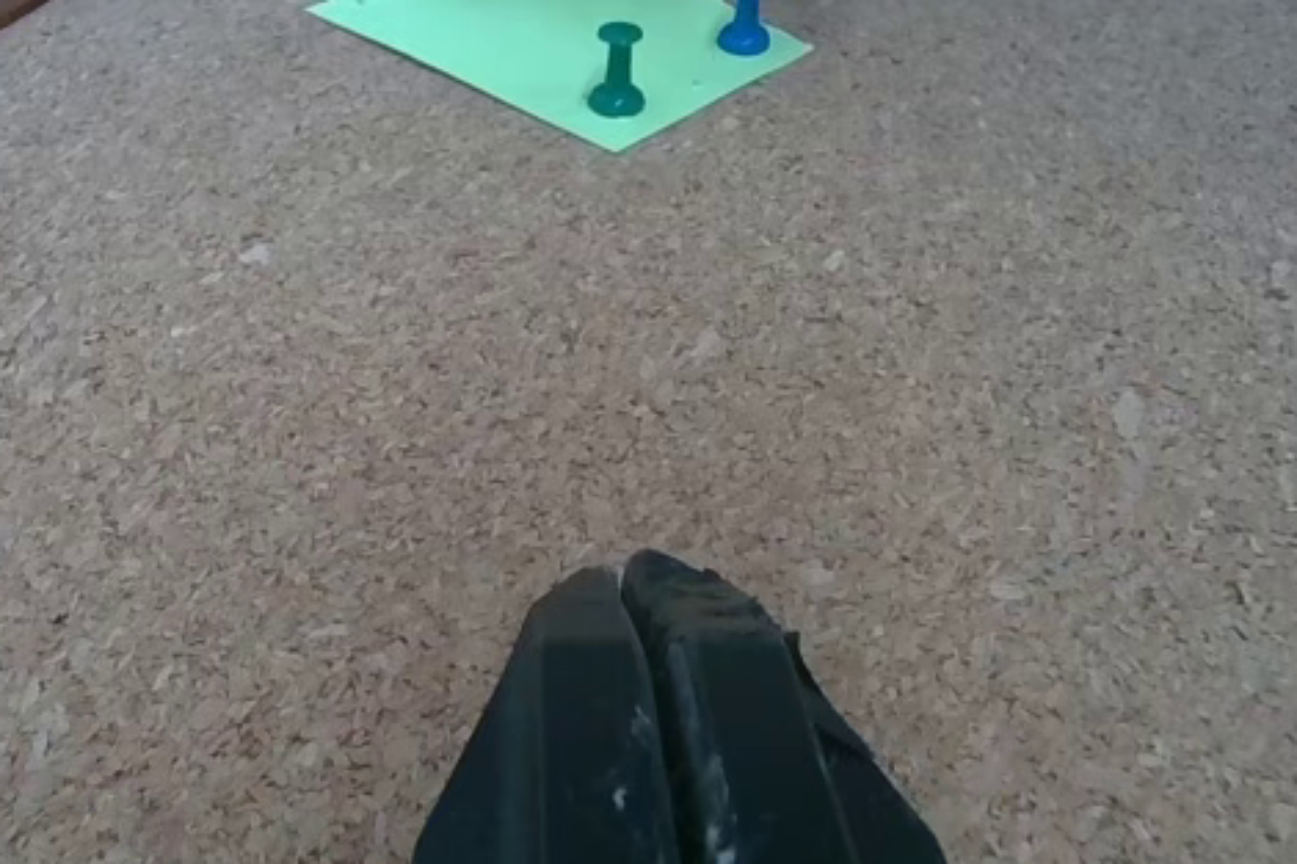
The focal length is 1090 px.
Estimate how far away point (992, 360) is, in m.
0.131
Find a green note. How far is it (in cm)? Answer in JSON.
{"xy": [511, 31], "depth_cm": 18.4}
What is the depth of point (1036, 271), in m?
0.142
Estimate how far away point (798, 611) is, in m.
0.108
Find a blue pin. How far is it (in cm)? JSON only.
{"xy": [743, 34], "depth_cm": 17.8}
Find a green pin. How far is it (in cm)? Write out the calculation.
Position in the image: (614, 95)
Endpoints: (616, 23), (616, 117)
Span in pixels = 117 − 23 = 94 px
Real span ≈ 1.4 cm
Depth = focal length × real span / span in pixels = 1090 × 1.4 / 94 = 16.2 cm
